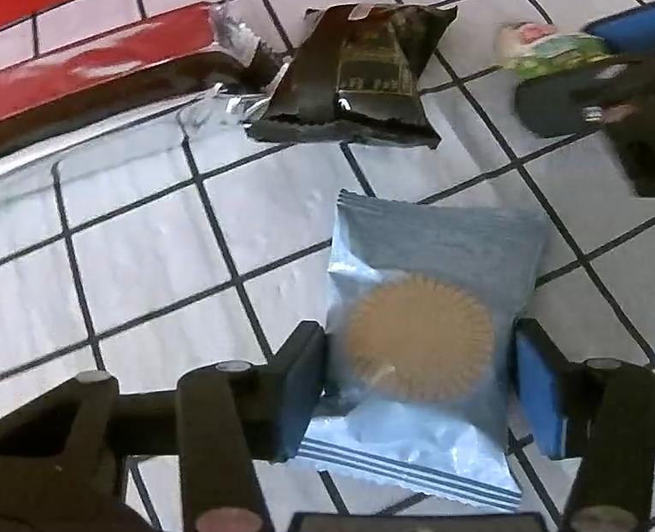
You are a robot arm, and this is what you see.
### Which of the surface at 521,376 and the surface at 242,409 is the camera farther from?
That's the surface at 521,376.

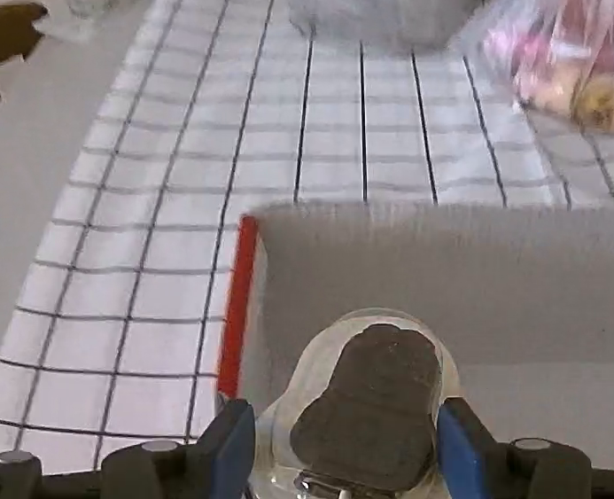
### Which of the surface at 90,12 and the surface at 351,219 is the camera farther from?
That's the surface at 90,12.

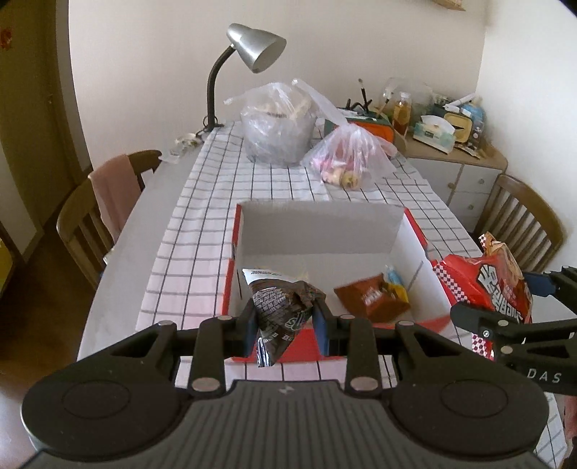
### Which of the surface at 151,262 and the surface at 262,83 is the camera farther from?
That's the surface at 262,83.

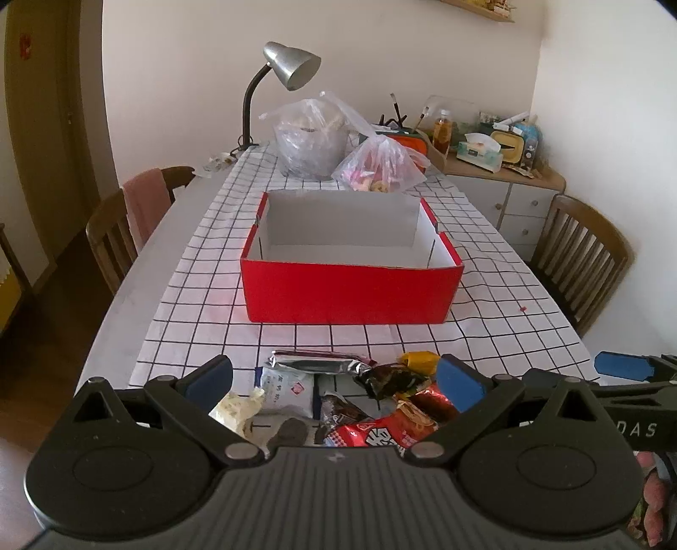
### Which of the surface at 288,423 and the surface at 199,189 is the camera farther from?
That's the surface at 199,189.

